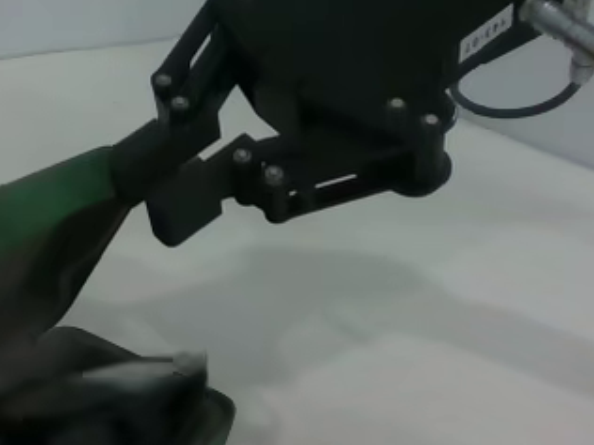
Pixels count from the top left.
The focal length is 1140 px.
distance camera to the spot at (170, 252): 48.3 centimetres
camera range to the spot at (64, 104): 62.3 centimetres
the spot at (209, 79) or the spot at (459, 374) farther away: The spot at (459, 374)
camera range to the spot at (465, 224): 64.5 centimetres
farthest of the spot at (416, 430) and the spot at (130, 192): The spot at (416, 430)
